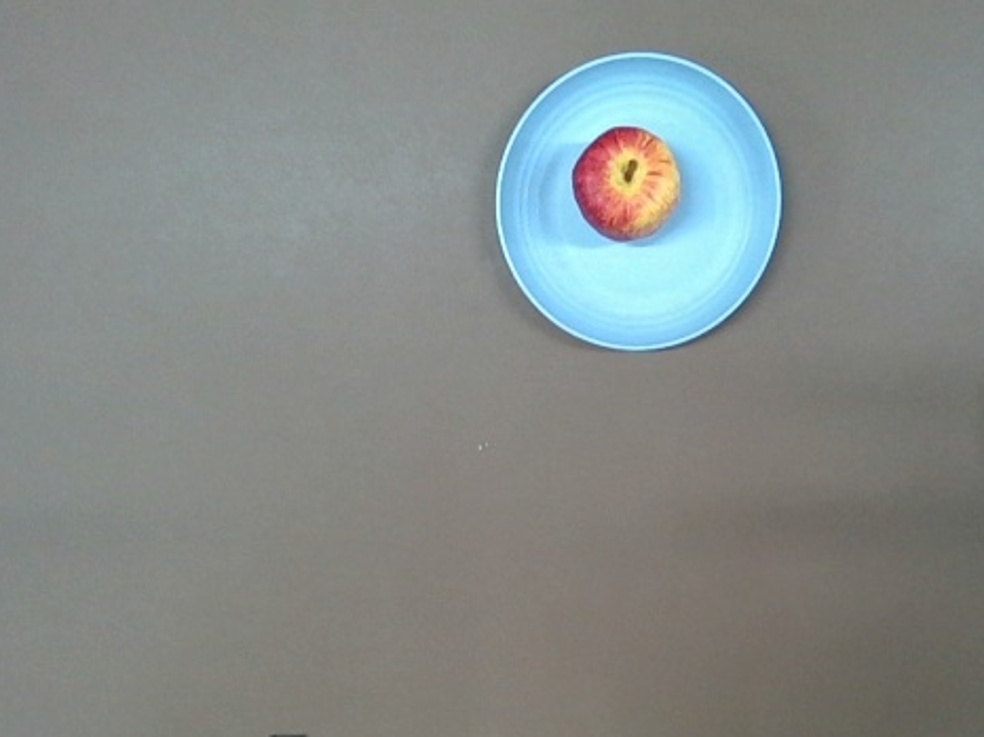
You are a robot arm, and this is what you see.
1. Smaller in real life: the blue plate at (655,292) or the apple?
The apple.
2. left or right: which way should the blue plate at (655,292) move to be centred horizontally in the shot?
Left.
